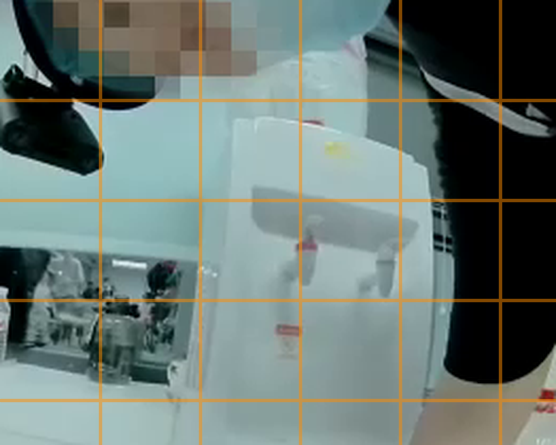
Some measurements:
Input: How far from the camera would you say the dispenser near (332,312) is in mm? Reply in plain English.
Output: Approximately 447 millimeters.
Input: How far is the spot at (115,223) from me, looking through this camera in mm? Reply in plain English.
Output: Approximately 1046 millimeters.
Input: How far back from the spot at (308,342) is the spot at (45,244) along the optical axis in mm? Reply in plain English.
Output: Estimated 501 millimeters.
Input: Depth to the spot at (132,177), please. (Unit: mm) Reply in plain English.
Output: Roughly 1120 millimeters.
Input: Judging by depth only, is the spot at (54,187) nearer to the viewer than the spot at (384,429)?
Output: No
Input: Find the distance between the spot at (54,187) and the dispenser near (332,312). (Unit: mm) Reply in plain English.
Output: That's roughly 1084 millimeters.
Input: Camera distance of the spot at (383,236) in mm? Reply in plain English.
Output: Somewhere near 509 millimeters.
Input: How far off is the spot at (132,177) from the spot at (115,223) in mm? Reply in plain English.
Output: About 194 millimeters, straight-line.
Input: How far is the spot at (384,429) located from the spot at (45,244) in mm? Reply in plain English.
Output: Around 1123 millimeters.
